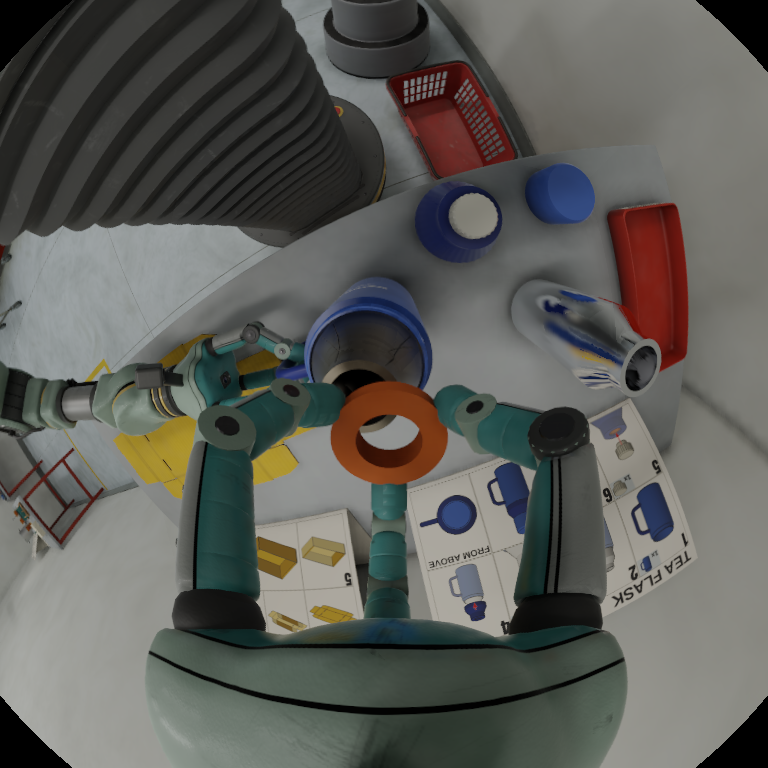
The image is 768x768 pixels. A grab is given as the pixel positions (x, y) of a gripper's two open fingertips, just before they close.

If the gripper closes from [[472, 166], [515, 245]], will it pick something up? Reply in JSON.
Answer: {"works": false, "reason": "slips"}

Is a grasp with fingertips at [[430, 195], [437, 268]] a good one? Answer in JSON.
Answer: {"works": false, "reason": "slips"}

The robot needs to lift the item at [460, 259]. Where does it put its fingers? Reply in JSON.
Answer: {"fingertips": [[433, 184], [478, 264]]}

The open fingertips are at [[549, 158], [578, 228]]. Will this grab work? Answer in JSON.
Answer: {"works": true}

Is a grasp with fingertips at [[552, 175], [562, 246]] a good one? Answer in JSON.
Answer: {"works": false, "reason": "finger_hits_object"}

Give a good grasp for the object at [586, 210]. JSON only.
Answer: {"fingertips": [[543, 160], [568, 231]]}

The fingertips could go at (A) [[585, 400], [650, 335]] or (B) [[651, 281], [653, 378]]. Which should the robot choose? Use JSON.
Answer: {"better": "A", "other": "misses"}

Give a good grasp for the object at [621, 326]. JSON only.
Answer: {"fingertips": [[611, 297], [617, 396]]}

